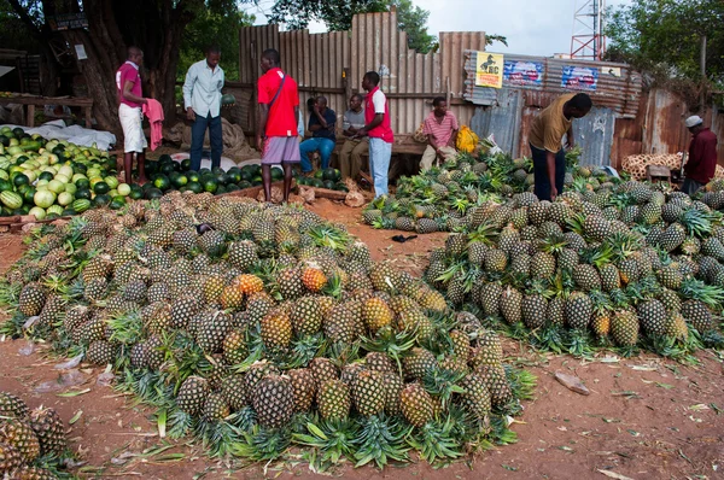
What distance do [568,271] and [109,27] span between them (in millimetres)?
11854

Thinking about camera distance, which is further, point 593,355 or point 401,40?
point 401,40

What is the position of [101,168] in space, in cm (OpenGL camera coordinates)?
(-433, 119, -954)

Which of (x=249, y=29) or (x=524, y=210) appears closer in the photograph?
(x=524, y=210)

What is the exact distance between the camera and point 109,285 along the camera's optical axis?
16.6 feet

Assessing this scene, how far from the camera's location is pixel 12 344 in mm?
5066

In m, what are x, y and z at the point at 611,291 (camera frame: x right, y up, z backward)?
(2.22, -0.46, -5.11)

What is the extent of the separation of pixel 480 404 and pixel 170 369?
2081 millimetres

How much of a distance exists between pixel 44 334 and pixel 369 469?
3.37m

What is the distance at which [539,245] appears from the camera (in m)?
5.46

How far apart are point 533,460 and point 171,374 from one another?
2.41m

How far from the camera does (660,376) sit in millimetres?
4660

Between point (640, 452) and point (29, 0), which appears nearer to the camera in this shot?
point (640, 452)

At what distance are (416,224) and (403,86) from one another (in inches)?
191

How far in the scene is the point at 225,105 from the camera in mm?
16031

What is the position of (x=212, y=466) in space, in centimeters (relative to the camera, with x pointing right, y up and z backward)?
(-88, -133, -338)

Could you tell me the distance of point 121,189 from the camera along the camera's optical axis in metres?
8.93

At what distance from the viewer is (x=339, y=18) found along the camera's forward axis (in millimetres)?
20328

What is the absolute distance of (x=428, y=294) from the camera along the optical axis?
4.54 m

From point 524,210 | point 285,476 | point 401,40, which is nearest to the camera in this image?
point 285,476

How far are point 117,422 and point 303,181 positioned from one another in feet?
24.2

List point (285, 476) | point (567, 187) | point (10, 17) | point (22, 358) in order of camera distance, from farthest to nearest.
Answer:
point (10, 17), point (567, 187), point (22, 358), point (285, 476)

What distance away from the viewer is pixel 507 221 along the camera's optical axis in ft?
19.4
